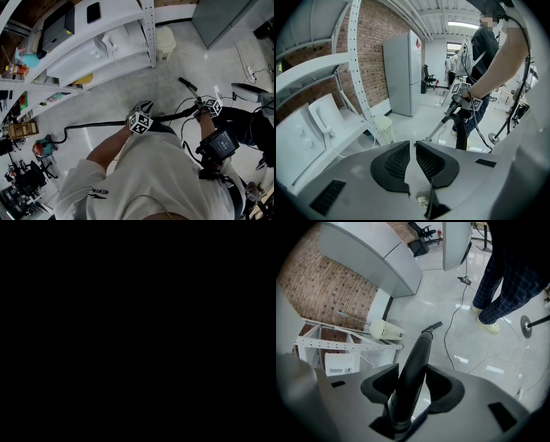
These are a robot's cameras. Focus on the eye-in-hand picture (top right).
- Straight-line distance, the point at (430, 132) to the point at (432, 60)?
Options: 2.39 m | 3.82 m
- 3.82 m
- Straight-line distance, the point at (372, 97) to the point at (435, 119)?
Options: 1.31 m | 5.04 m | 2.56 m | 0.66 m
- 1.31 m
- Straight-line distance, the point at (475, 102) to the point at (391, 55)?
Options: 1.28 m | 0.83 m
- 1.28 m
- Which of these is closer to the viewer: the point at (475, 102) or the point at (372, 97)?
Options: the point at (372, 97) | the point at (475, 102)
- the point at (475, 102)
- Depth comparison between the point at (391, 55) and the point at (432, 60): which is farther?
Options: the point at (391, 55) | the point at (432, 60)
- the point at (432, 60)
